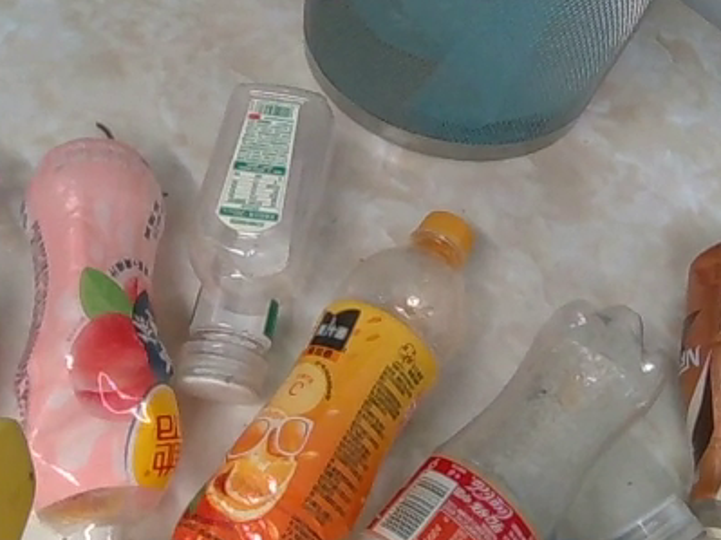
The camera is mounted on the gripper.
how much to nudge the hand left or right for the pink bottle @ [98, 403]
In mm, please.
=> 108 millimetres to the left.
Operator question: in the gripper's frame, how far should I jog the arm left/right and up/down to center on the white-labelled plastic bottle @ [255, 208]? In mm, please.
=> 59 millimetres to the left, then 89 millimetres down.
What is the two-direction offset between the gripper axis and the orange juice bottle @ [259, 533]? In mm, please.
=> 44 millimetres to the left, then 156 millimetres down.
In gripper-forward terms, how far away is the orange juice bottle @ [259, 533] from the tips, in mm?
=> 109 millimetres.
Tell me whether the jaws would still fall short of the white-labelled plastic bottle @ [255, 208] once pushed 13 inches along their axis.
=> No.
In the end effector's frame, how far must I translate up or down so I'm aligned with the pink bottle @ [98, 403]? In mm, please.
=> 123 millimetres down.
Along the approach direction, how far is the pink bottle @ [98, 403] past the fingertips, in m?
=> 0.14 metres.
